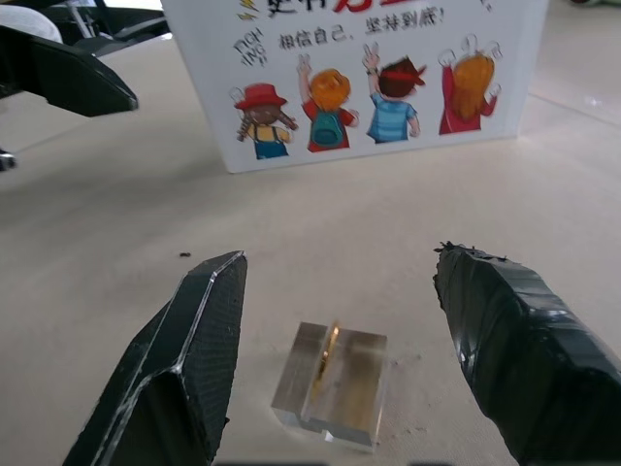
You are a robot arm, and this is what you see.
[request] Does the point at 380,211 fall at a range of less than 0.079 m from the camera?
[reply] No.
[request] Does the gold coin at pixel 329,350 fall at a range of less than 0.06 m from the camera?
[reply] No.
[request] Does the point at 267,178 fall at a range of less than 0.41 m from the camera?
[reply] Yes.
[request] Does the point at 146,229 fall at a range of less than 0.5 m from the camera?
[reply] Yes.
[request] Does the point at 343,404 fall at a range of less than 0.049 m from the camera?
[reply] No.
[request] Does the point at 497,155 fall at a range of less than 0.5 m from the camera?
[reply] Yes.
